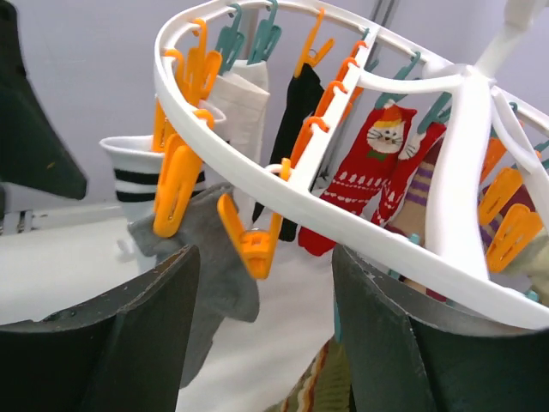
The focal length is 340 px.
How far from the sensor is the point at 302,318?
1.820 feet

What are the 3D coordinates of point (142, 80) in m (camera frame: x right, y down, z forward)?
(-0.214, -0.224, 0.546)

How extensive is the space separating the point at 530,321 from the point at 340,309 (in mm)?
68

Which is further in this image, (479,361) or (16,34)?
(16,34)

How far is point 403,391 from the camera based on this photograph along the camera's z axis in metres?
0.072

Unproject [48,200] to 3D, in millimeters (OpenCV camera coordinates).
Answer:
(-413, -32, 615)

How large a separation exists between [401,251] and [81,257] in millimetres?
550

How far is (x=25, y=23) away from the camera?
44.2 cm

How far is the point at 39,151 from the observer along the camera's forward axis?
18.1cm

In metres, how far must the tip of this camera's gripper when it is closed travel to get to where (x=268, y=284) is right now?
0.450

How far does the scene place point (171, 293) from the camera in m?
0.107

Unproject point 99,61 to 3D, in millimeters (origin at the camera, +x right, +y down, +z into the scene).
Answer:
(-263, -237, 504)

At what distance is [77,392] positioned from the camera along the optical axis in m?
0.060

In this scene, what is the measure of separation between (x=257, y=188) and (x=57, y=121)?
21.64 inches

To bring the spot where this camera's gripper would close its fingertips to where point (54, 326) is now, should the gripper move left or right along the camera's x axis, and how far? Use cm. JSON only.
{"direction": "left", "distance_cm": 3.8}

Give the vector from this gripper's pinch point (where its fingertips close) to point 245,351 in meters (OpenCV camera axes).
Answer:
(-0.036, 0.174, 0.341)

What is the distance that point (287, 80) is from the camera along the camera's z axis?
0.639 m

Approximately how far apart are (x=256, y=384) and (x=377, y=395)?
0.416 metres

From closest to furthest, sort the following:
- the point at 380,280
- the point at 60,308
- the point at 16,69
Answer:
the point at 380,280, the point at 16,69, the point at 60,308

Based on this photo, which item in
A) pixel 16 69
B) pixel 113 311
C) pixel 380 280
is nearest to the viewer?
pixel 113 311

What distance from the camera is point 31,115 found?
178 mm

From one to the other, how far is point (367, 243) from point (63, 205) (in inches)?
25.83

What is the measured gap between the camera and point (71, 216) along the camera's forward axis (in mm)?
614

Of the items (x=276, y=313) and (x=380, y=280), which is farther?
(x=276, y=313)

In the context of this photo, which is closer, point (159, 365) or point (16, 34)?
point (159, 365)

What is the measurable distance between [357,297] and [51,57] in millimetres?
569

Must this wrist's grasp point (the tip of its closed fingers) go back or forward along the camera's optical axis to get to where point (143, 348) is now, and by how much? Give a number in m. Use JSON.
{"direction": "back", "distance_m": 0.065}
